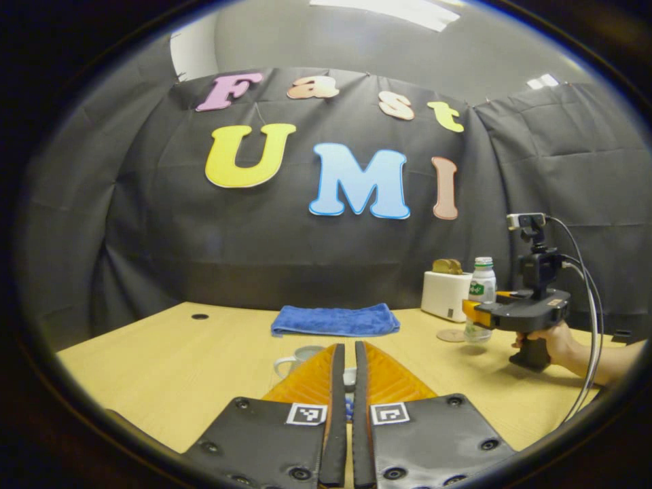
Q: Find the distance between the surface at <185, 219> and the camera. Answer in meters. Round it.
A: I'd say 0.71 meters.
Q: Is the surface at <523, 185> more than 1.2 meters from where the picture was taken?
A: No.
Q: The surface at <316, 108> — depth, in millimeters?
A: Its depth is about 804 millimeters.
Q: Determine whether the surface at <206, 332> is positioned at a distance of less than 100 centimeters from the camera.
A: Yes.
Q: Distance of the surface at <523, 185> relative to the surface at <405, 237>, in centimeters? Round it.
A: About 69 centimeters apart.
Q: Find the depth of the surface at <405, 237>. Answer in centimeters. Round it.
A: 80 centimeters, roughly.
